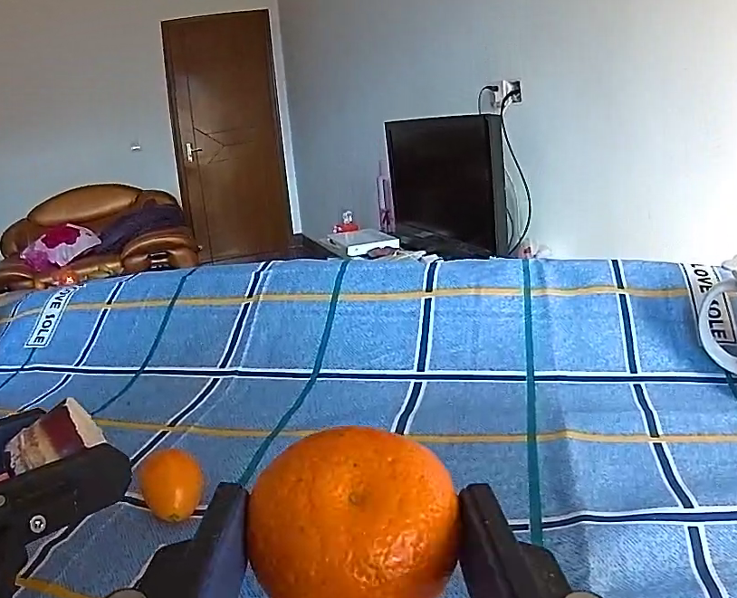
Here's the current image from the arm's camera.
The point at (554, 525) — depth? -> 22.7 cm.
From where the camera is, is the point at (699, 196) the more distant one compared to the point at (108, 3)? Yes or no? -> No.
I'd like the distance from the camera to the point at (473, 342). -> 40.8 cm.
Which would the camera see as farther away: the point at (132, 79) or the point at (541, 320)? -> The point at (132, 79).
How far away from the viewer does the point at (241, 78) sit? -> 426.4 cm.
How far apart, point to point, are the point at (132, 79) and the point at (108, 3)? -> 71.2 cm.
